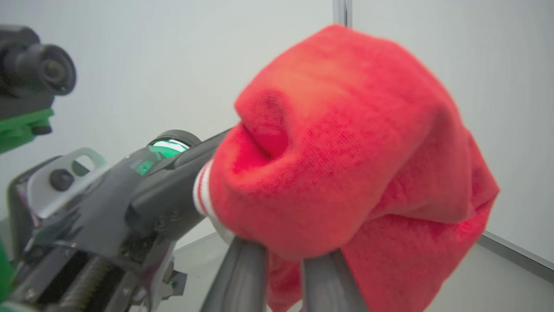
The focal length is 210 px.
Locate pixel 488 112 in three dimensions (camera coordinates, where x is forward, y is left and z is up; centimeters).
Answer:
(52.5, -54.7, 11.1)

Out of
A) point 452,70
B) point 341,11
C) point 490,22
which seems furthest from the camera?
point 341,11

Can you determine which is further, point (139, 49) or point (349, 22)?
point (349, 22)

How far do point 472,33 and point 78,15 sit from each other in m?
0.928

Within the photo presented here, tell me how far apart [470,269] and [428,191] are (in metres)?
0.820

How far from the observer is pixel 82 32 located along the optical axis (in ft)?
1.504

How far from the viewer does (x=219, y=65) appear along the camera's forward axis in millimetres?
618

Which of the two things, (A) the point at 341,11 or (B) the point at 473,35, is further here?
(A) the point at 341,11

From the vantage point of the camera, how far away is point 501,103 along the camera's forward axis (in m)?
0.496

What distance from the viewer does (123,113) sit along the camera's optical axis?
0.551 m

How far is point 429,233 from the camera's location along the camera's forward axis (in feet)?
0.274

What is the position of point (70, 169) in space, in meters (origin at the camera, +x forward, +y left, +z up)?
(0.114, 0.114, -0.008)

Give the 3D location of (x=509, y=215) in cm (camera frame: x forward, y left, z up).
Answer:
(54.6, -63.5, -16.3)

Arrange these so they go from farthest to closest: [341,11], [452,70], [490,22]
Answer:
[341,11], [452,70], [490,22]

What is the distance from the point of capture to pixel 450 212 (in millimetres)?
78

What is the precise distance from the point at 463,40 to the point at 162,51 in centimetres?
77.6

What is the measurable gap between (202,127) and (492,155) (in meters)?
0.816

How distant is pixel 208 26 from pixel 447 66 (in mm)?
668

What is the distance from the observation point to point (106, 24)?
47.1 centimetres

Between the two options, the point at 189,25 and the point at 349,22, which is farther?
the point at 349,22

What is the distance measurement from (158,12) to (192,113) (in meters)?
0.261

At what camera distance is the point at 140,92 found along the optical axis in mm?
554

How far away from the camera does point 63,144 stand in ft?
1.670
